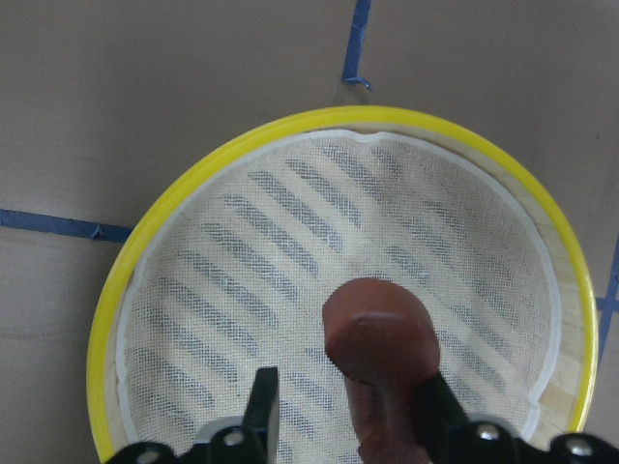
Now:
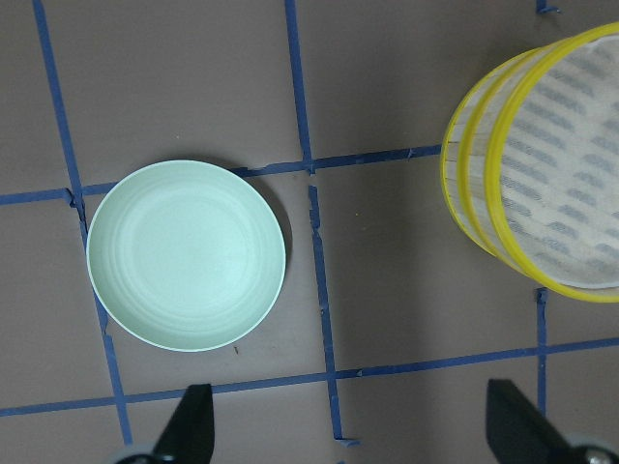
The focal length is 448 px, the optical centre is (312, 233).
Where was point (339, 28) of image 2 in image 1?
out of view
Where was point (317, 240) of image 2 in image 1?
out of view
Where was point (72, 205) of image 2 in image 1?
out of view
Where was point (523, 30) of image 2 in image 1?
[319, 97]
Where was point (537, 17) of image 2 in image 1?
[340, 88]
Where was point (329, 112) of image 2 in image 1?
out of view
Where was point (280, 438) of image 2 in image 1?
out of view
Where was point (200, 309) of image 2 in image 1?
out of view
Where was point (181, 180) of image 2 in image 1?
out of view
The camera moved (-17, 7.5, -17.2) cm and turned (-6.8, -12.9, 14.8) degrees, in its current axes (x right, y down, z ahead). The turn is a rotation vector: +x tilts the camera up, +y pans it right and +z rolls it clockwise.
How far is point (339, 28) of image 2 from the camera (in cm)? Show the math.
Match in image 1: out of view, so can't triangulate
Depth ≈ 44.1 cm
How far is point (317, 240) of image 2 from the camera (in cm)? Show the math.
Match in image 1: out of view, so can't triangulate
Depth ≈ 48.1 cm
